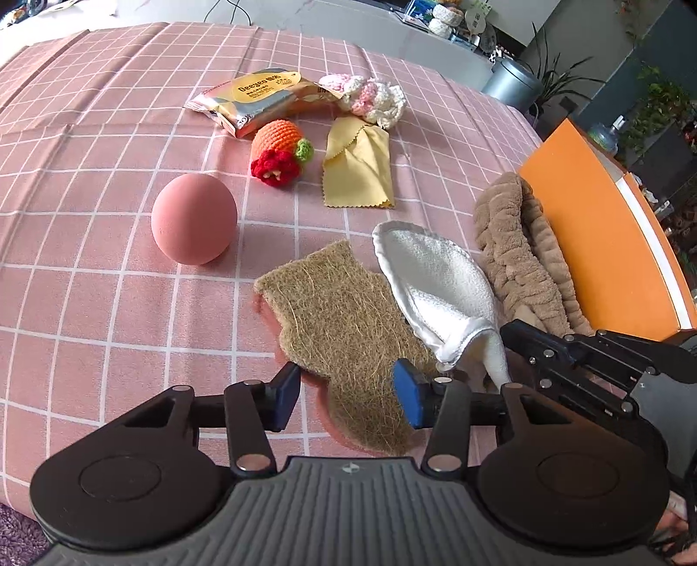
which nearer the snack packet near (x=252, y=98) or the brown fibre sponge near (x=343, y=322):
The brown fibre sponge.
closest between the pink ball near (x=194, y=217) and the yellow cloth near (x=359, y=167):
The pink ball.
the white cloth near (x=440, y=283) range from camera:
22 cm.
